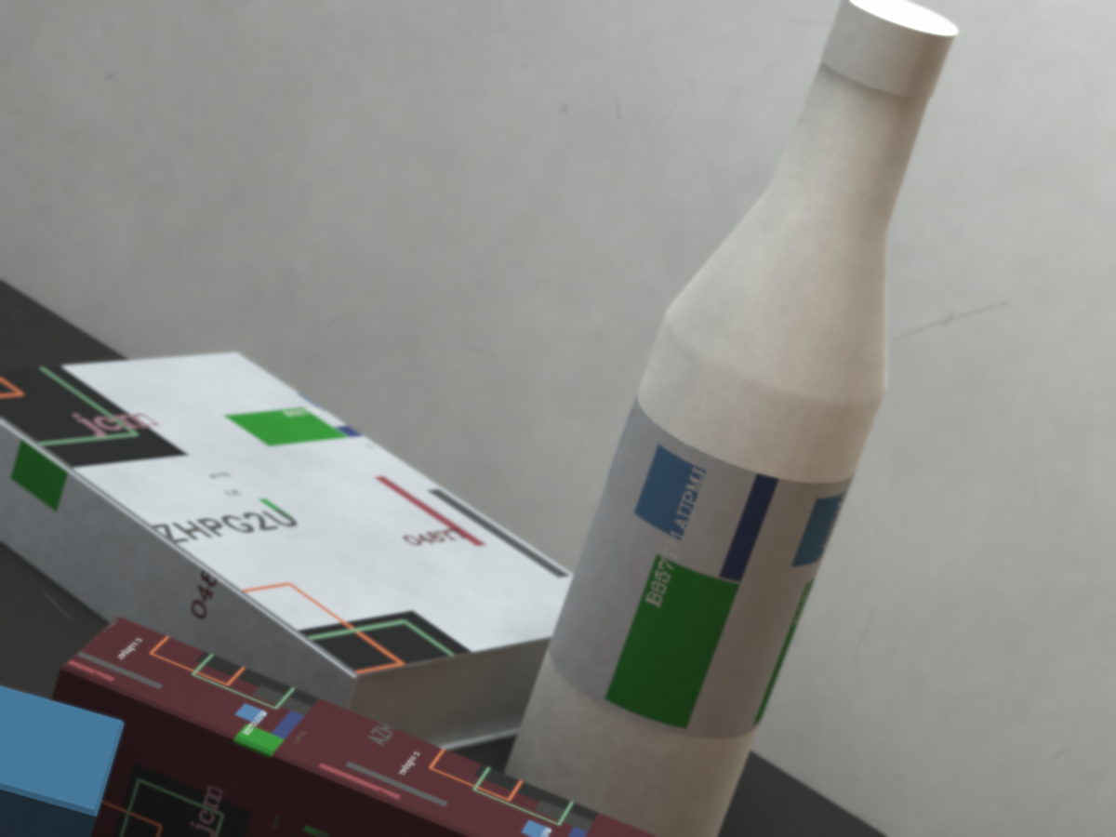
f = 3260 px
Question: quick q: the bottle at 737,458 under 37 centimetres from the cam? True or false?
Answer: false

Question: Which is nearer to the camera, would you say: the surface at 50,749 or the surface at 178,524?
Answer: the surface at 50,749

Question: Can you estimate how far the bottle at 737,458 is from the surface at 178,524? (Unit: cm) No need to be exact. Write numbers in words.
Answer: sixteen centimetres

Question: What depth would a depth sensor at the camera report for the surface at 1060,233? (Unit: cm) No need to be exact. Write numbers in words.
Answer: one hundred ten centimetres

Question: Quick one: depth of the surface at 251,516? (Unit: cm) No need to be exact. Write numbers in words.
Answer: ninety-one centimetres

Question: Which has the larger distance to the camera, the surface at 825,561 or the surface at 69,674?
Answer: the surface at 825,561

Question: How far off is the surface at 852,282 from whoever took this picture? (Unit: cm) No need to be exact. Write numbers in words.
Answer: eighty-one centimetres

Question: how far is the surface at 69,674 from the surface at 852,282 in real life
(Unit: cm) No need to be exact. Write numbers in words.
Answer: twenty-two centimetres

